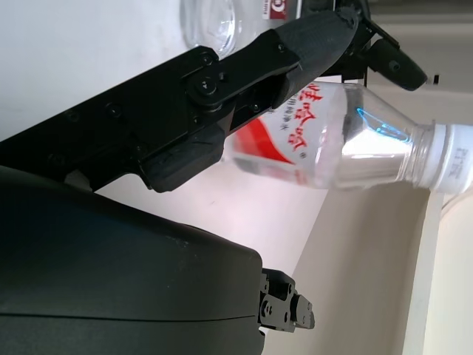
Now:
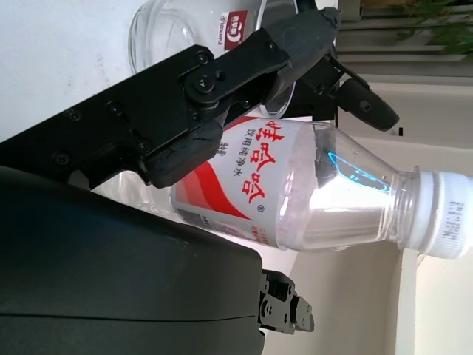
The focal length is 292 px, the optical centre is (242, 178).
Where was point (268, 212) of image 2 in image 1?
[309, 158]
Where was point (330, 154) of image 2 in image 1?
[360, 110]
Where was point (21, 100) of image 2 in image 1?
[108, 71]
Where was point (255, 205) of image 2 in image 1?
[298, 153]
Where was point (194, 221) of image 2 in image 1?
[247, 167]
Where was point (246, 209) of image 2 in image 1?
[291, 156]
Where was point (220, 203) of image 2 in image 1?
[270, 152]
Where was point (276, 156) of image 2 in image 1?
[316, 113]
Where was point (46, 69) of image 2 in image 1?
[123, 43]
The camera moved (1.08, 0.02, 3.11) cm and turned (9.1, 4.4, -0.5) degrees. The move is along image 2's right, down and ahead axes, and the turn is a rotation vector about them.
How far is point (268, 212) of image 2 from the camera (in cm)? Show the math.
In image 1: (309, 158)
Lens distortion: small
Corrected for the turn = (309, 158) rotated by (-9.1, -4.4, 0.5) degrees = (286, 205)
Shift in x = 286 - 268 = 18 px
Pixels from centre = 286 - 242 = 44 px
Depth = (focal length · move right - pixels from centre · move ahead) / shift = (292 · 1.08 - 44 · 3.11) / 18 = (315.36 - 136.84) / 18 = 178.52 / 18 = 9.9 cm
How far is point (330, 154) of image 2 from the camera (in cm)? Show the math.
In image 1: (360, 110)
Lens distortion: small
Corrected for the turn = (360, 110) rotated by (-9.1, -4.4, 0.5) degrees = (333, 160)
Shift in y = 160 - 154 = 6 px, too small to triangulate
Estimated depth ≈ 10.6 cm
